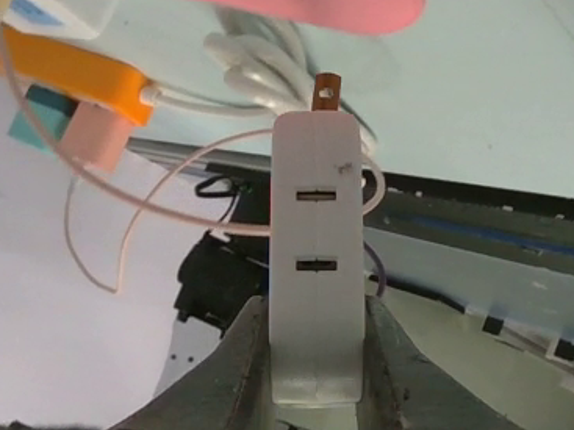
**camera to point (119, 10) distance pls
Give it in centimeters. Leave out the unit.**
37.4

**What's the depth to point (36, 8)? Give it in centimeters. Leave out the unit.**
31.9

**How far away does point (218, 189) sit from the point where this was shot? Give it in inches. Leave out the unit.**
29.3

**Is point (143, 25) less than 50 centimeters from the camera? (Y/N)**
Y

